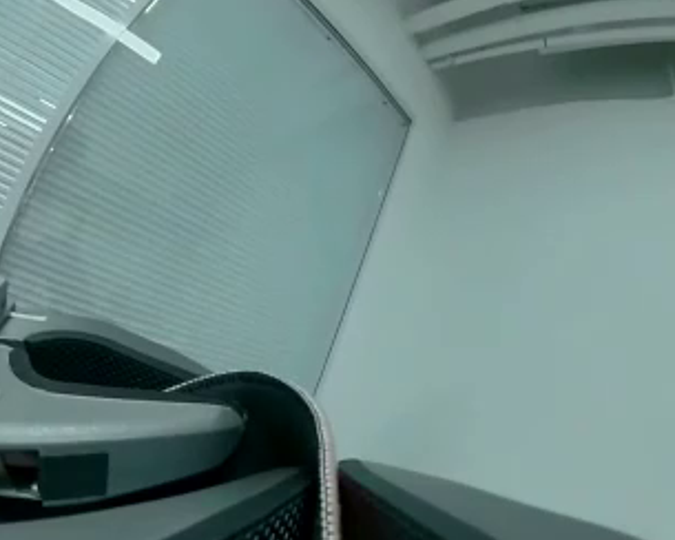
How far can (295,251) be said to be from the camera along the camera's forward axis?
44.07 inches

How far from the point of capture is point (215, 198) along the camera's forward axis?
3.021ft

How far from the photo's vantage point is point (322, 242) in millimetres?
1193

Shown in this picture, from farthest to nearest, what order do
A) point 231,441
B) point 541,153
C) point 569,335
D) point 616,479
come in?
point 541,153, point 569,335, point 616,479, point 231,441

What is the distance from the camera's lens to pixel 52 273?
0.651 meters

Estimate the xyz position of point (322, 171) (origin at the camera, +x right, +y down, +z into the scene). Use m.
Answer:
(-0.054, -0.347, 1.165)

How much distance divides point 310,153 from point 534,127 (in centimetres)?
106.0

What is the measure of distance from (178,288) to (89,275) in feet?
0.759

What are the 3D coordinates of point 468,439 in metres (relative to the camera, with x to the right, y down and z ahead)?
(0.449, 0.574, 1.012)

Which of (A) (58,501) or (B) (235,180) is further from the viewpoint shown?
(B) (235,180)

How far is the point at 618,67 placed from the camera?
1195mm

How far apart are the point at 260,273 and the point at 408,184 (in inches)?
32.33

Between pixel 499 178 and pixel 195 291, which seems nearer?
pixel 195 291

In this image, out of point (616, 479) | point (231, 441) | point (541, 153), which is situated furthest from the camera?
point (541, 153)

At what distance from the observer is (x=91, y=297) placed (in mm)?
716

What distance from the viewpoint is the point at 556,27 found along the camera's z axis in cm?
107.3

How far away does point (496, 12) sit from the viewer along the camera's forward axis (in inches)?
48.90

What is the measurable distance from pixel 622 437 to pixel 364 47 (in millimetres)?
1639

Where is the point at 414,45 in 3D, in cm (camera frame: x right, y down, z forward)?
(36.6, -109.0, 145.8)

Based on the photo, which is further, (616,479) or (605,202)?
(605,202)

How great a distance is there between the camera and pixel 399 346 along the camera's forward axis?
4.367 ft

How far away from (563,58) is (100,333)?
214.5 centimetres

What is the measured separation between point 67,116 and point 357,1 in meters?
1.158
